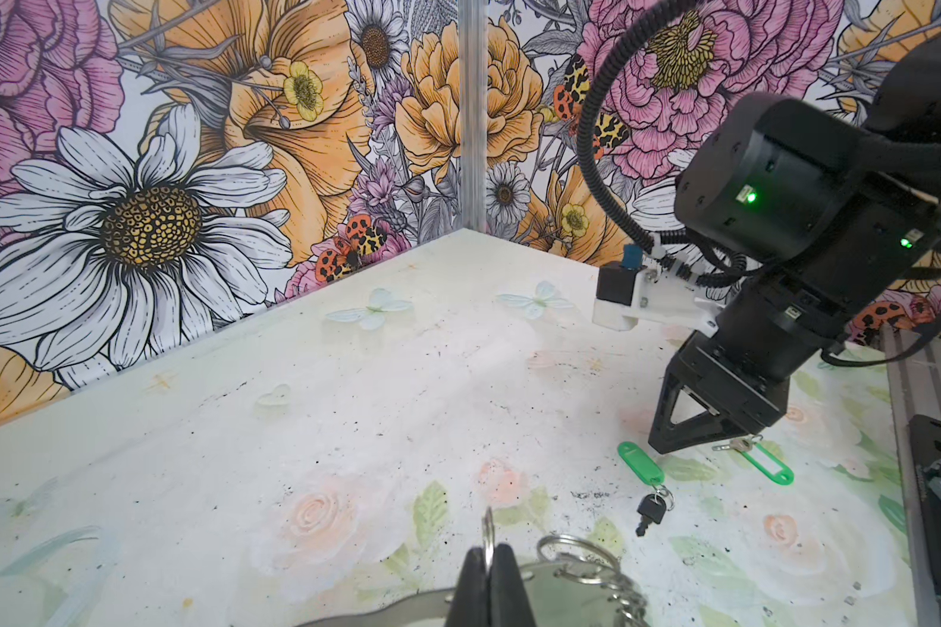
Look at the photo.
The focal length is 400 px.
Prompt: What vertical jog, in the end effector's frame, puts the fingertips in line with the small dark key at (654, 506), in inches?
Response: down 6.7

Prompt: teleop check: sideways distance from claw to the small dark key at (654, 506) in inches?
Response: right 5.2

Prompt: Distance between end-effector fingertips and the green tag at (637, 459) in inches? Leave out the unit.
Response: 12.1

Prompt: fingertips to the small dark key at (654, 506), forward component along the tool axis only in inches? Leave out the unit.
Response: 6.9

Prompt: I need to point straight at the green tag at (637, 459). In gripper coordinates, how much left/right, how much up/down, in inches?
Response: right 5.2, then down 6.5

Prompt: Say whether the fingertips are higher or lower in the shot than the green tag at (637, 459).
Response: lower

